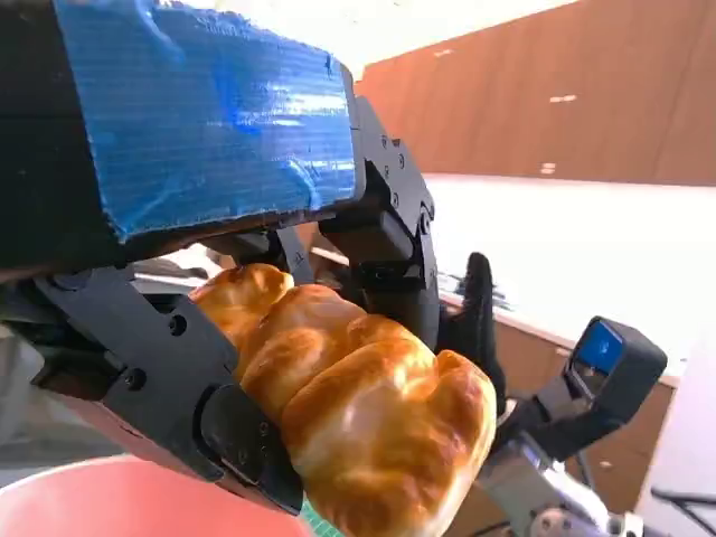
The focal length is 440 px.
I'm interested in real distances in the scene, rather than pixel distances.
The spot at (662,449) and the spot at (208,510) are 1.56m apart.
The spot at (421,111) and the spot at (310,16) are 1.54m apart.
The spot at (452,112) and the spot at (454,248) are 0.80m apart.
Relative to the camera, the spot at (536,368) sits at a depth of 1.82m.
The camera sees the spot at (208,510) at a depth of 0.32m.
